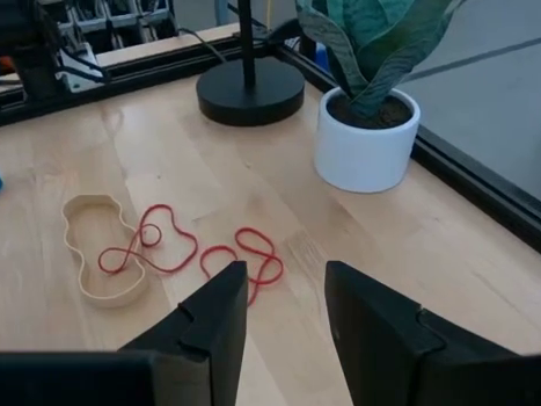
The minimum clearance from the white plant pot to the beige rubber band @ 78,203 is 19.8 cm.
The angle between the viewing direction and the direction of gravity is 46 degrees.
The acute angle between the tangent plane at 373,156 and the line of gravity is 0 degrees.
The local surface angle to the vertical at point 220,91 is 89 degrees.
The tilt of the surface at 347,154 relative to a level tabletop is 89 degrees.
